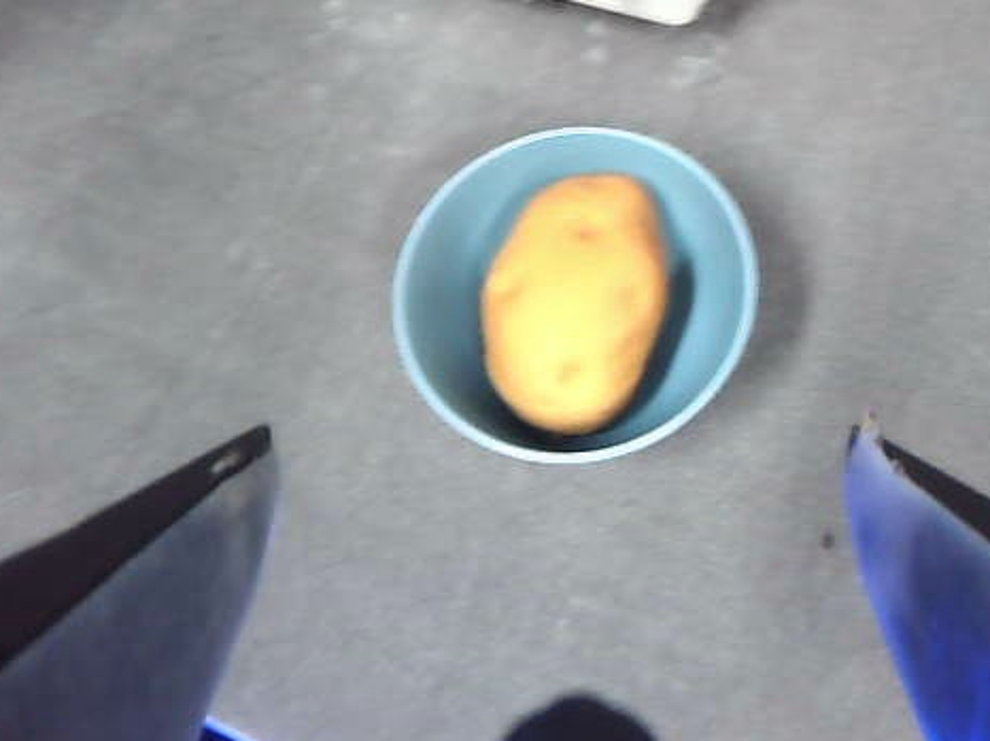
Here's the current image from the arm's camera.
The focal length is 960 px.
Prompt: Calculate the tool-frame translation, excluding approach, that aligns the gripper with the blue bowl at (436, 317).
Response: The gripper should go 4.4 centimeters to the left and 6.7 centimeters down.

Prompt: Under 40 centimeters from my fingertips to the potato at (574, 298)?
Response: Yes

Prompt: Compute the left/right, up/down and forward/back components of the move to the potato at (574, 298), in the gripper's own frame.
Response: In the end effector's own frame, reaching the potato at (574, 298) takes a move of 0.4 centimeters to the right, 5.2 centimeters down and 17.6 centimeters forward.

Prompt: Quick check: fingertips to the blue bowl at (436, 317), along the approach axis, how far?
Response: Close to 19.4 centimeters.

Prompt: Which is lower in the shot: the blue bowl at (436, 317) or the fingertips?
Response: In the shot, the fingertips appear lower than the blue bowl at (436, 317).

